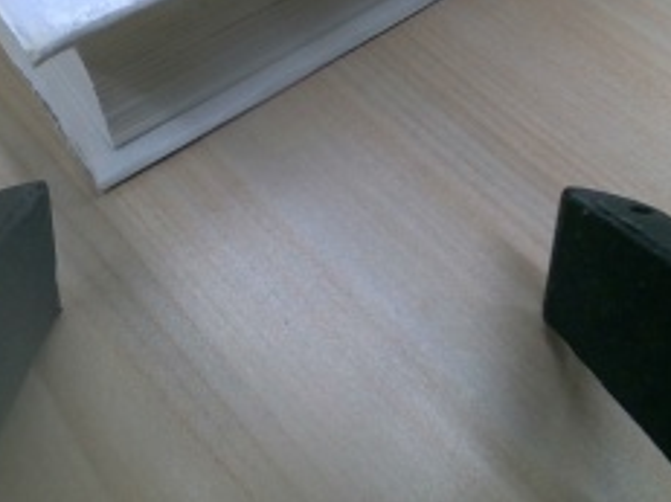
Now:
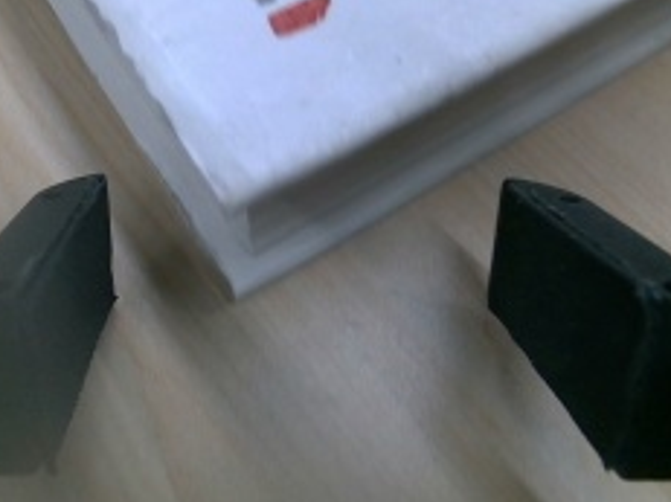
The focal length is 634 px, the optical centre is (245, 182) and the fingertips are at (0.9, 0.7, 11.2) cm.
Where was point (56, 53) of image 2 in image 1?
out of view
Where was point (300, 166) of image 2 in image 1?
[101, 17]
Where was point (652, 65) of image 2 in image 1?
out of view
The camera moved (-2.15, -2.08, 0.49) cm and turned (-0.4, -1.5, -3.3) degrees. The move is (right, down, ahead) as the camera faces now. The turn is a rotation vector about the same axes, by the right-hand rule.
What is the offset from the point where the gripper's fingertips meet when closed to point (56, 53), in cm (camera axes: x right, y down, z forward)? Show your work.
In image 1: out of view, so can't triangulate
Estimated depth ~ 13.6 cm
Right of the camera = (x - centre x) * depth / focal length = (56 - 245) * 13.6 / 634 = -4.1 cm
Down from the camera = (y - centre y) * depth / focal length = (53 - 182) * 13.6 / 634 = -2.8 cm
Offset = (right, down, depth) - fingertips = (-4.1, -2.8, 13.6) - (0.9, 0.7, 11.2) = (-5.0, -3.5, 2.4) cm
Is that point where the fingertips would close? no
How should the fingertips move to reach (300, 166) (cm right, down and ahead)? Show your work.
In image 1: (101, 17)
Lens distortion: small
Corrected for the turn = (101, 17) rotated by (0.4, 1.5, 3.3) degrees = (128, 6)
Parallax in x = 128 - 300 = -172 px
Pixels from centre = 128 - 245 = -117 px
Depth = (focal length * move right - pixels from centre * move ahead) / parallax = (634 * (-2.15) - (-117) * 0.49) / (-172) = (-1363.1 - (-57.33)) / (-172) = -1305.77 / (-172) = 7.6 cm
Right of the camera = (x - centre x) * depth / focal length = (300 - 245) * 7.6 / 634 = 0.7 cm
Down from the camera = (y - centre y) * depth / focal length = (166 - 182) * 7.6 / 634 = -0.2 cm
Offset = (right, down, depth) - fingertips = (0.7, -0.2, 7.6) - (0.9, 0.7, 11.2) = (-0.2, -0.9, -3.6) cm
Is that point where the fingertips would close? no
